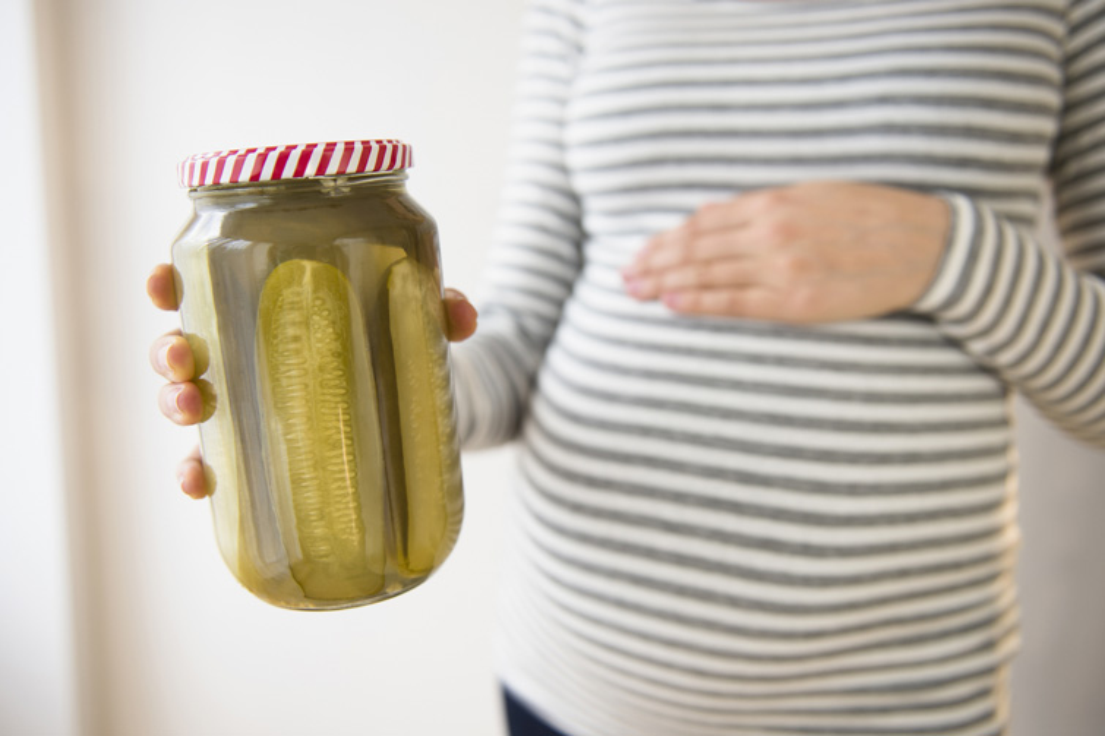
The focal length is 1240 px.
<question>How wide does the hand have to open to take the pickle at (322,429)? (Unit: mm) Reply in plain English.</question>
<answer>The pickle at (322,429) measures 40 mm across.</answer>
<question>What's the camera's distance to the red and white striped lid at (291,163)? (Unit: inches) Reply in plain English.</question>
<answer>From the lens, the red and white striped lid at (291,163) is about 16.8 in away.</answer>
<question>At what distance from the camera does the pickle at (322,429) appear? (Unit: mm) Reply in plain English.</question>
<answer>Looking through the camera, the pickle at (322,429) is about 447 mm away.</answer>
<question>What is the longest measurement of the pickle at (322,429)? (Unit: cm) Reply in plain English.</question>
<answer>The maximum extent of the pickle at (322,429) is roughly 12.4 cm.</answer>
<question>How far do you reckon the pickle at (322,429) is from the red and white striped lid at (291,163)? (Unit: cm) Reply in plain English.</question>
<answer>A string stretched from the pickle at (322,429) to the red and white striped lid at (291,163) would measure 9.5 cm.</answer>
